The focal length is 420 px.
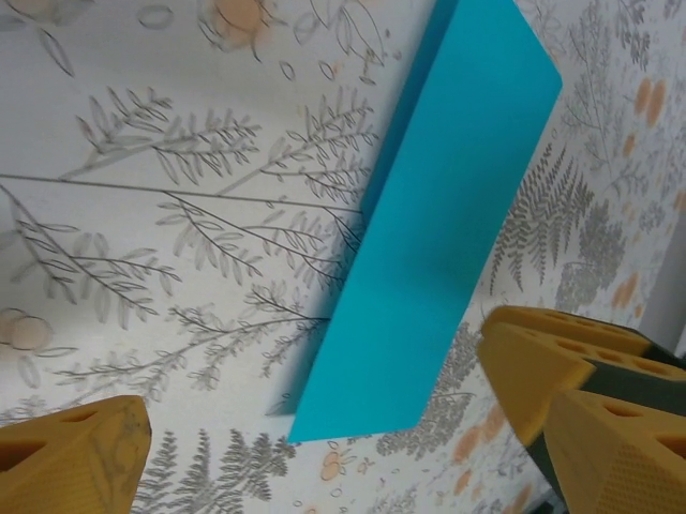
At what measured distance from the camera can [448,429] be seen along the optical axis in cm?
27.7

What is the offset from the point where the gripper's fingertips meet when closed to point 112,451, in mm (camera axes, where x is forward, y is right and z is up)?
(-13, -46, -3)

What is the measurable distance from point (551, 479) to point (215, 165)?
146mm

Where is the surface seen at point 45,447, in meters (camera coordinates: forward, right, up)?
(0.069, -0.049, -0.032)

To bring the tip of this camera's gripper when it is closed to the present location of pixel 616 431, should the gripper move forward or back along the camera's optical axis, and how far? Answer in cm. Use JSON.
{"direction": "back", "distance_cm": 2.2}

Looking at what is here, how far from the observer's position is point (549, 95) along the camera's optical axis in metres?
0.225

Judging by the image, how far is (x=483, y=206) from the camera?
214mm

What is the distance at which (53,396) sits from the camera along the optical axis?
0.113m

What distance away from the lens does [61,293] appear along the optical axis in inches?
4.23

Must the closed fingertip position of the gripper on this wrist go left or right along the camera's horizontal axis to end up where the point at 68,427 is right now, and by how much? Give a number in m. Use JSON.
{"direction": "left", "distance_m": 0.051}

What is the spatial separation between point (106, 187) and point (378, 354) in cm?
13.4

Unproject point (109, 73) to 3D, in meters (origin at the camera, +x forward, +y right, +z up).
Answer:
(0.101, -0.055, 0.044)

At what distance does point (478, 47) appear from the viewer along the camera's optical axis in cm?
17.8

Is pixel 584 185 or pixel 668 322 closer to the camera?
pixel 584 185

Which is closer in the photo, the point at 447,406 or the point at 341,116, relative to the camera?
the point at 341,116

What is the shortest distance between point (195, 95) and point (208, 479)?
13.4cm

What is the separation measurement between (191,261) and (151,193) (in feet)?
0.078

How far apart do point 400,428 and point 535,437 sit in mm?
101

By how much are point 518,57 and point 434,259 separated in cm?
10.4

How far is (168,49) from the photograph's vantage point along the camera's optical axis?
0.353 ft

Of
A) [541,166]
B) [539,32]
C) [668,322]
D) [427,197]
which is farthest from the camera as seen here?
[668,322]

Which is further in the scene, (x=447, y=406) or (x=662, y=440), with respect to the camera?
(x=447, y=406)

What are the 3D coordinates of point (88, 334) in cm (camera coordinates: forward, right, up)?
(11.5, -6.8, -2.1)

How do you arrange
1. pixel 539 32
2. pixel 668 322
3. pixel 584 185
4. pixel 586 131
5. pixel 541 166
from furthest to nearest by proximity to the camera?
pixel 668 322, pixel 584 185, pixel 586 131, pixel 541 166, pixel 539 32

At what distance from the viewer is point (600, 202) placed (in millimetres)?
345

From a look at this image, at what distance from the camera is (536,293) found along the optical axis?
1.012 feet

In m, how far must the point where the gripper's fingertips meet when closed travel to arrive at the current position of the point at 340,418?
0.104
